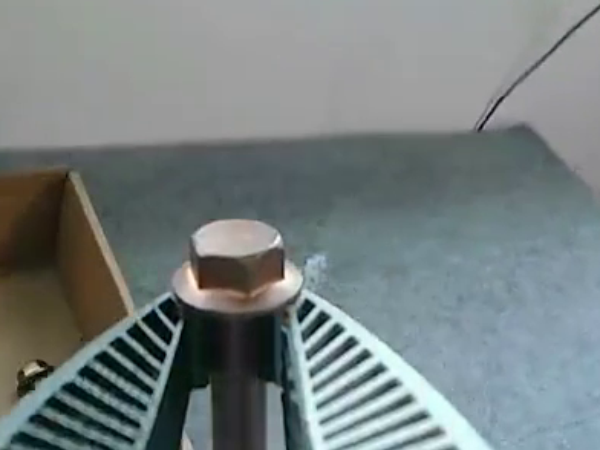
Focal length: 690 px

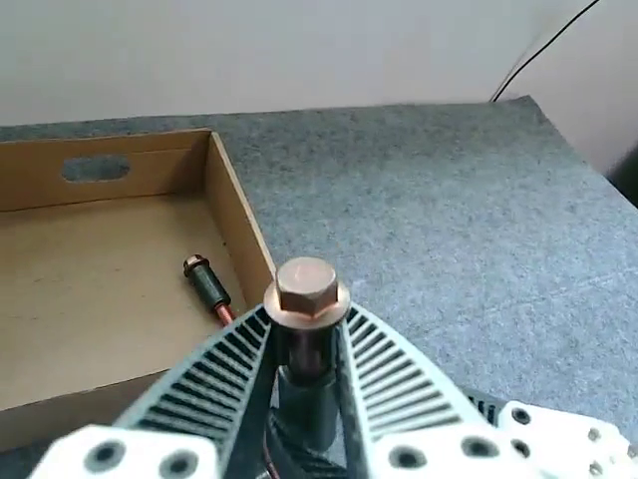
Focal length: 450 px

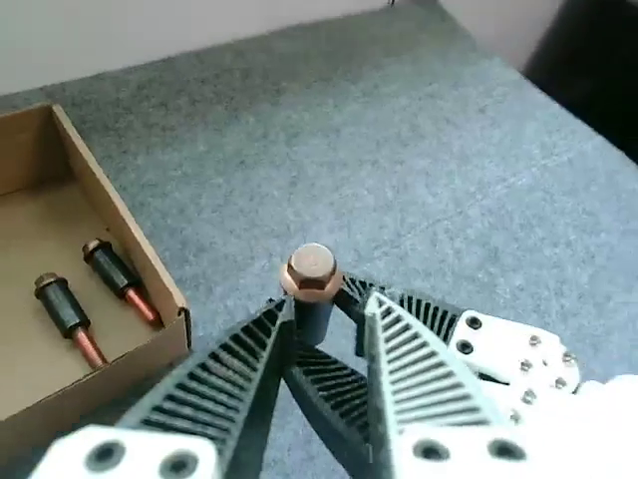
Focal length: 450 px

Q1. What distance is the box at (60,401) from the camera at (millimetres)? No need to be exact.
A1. approx. 231 mm

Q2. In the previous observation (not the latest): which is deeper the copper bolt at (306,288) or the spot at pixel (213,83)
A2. the spot at pixel (213,83)

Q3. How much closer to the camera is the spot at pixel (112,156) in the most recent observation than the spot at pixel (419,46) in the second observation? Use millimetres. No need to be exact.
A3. 144 mm

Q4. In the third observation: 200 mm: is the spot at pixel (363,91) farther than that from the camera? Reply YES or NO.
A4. YES

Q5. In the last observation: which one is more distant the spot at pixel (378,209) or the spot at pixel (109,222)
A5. the spot at pixel (378,209)

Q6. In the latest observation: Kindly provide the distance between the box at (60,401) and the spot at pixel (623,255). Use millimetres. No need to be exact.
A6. approx. 477 mm

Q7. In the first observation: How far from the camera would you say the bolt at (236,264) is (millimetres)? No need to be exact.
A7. approx. 112 mm

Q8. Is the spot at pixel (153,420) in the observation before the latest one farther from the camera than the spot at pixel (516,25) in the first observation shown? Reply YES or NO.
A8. NO

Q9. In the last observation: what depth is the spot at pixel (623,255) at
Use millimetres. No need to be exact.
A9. approx. 435 mm

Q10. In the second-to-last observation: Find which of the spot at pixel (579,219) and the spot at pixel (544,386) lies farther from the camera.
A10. the spot at pixel (579,219)

